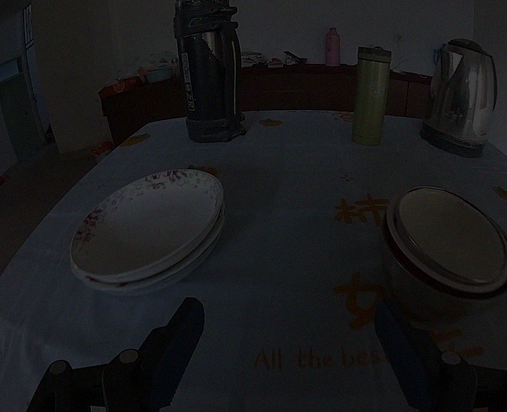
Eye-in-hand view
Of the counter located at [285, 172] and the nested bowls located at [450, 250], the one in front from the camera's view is the nested bowls.
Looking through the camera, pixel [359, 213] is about 30.2 cm away.
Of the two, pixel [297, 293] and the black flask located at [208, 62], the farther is the black flask located at [208, 62].
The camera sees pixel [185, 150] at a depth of 51.6 cm.
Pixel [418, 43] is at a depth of 183.1 cm.
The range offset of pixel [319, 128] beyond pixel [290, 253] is 29.0 cm.
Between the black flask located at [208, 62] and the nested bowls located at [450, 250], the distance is 47.6 cm.
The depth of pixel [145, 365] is 6.8 cm.
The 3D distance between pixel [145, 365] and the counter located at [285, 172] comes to 35.3 cm.
